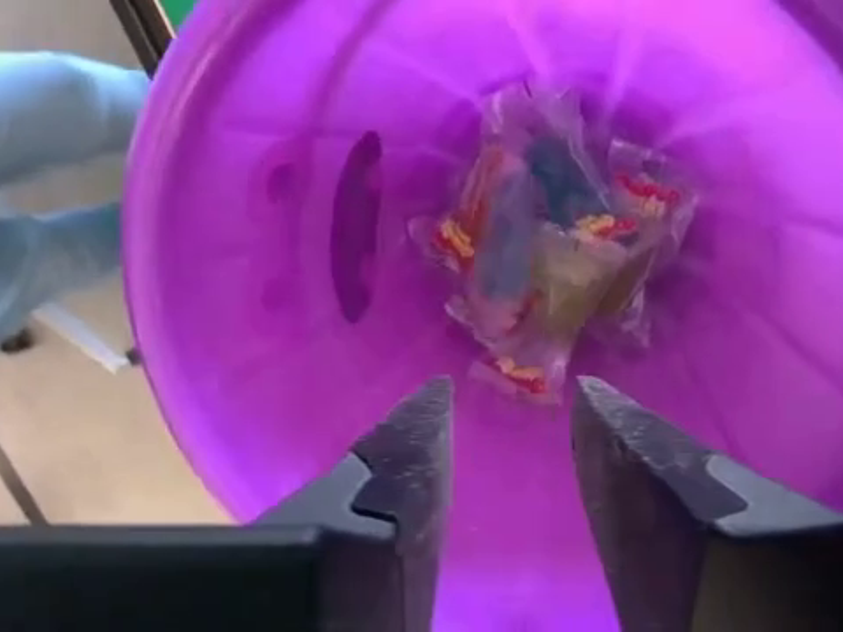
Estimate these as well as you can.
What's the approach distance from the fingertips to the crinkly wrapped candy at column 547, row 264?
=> 11.4 cm.
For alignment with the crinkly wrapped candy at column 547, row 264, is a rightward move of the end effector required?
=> Yes.
